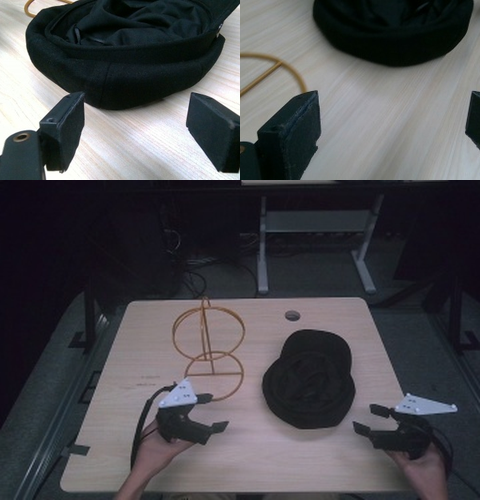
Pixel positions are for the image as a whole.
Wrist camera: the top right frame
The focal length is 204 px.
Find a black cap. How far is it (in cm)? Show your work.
Location: (397, 20)
Endpoints: (315, 22), (469, 22)
Span in the image = 469 - 315 = 154 px
True span ~ 20.0 cm
Distance = focal length * true span / span in the image = 204 * 20.0 / 154 = 26.5 cm
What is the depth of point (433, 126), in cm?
20.8
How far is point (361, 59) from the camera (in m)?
0.261
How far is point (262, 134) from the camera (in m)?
0.064
